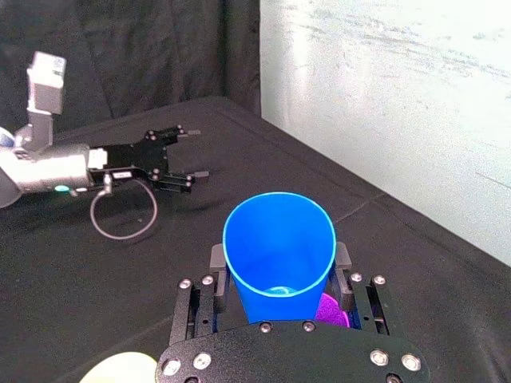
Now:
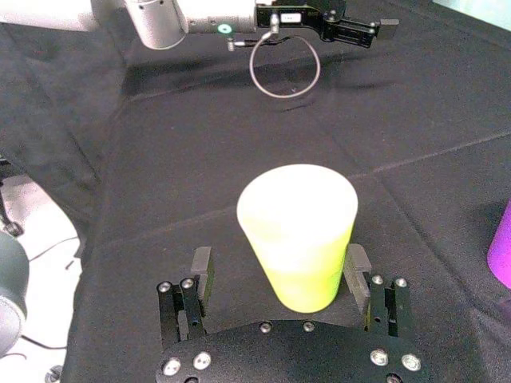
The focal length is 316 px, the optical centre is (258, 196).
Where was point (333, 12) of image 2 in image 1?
[156, 171]
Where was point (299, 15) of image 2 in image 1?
[129, 173]
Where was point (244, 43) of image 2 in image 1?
[84, 189]
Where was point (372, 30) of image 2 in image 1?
[189, 183]
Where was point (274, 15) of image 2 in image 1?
[106, 175]
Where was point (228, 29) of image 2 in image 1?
[65, 189]
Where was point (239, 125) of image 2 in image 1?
[90, 267]
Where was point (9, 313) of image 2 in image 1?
out of view
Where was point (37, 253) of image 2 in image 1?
out of view
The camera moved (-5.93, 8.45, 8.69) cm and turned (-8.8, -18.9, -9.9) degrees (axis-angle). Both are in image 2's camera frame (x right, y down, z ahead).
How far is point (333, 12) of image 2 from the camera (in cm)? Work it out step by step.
Match in image 1: (156, 171)
Lens distortion: small
Without the rotation = (156, 171) rotated by (8.8, 18.9, 9.9) degrees = (272, 115)
Shift in y = 115 - 12 = 103 px
Pixels from centre = 115 - 196 = -81 px
Depth = (focal length · move down - pixels from centre · move ahead) / shift = (316 · 8.45 - (-81) · 8.69) / 103 = (2670.2 - (-703.89)) / 103 = 3374.09 / 103 = 32.8 cm
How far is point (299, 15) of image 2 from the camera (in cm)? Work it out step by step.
Match in image 1: (129, 173)
Lens distortion: small
Without the rotation = (129, 173) rotated by (8.8, 18.9, 9.9) degrees = (247, 114)
Shift in y = 114 - 15 = 99 px
Pixels from centre = 114 - 196 = -82 px
Depth = (focal length · move down - pixels from centre · move ahead) / shift = (316 · 8.45 - (-82) · 8.69) / 99 = (2670.2 - (-712.58)) / 99 = 3382.78 / 99 = 34.2 cm
